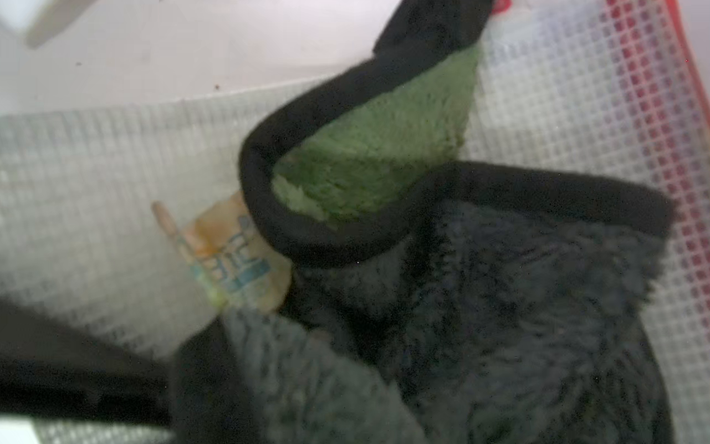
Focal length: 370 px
Question: Depth to the point at (670, 403), please. I need it in meters.
Answer: 0.089 metres.

Question: Find the distance between the point at (557, 10) and the camera. I need it in meters.
Answer: Close to 0.098 metres.

Question: Please determine how far apart the point at (622, 54) and the point at (188, 47) are. I need it in meters.
Answer: 0.117 metres

Question: Estimate depth: the point at (620, 132). I need it in meters.
Answer: Somewhere near 0.094 metres.

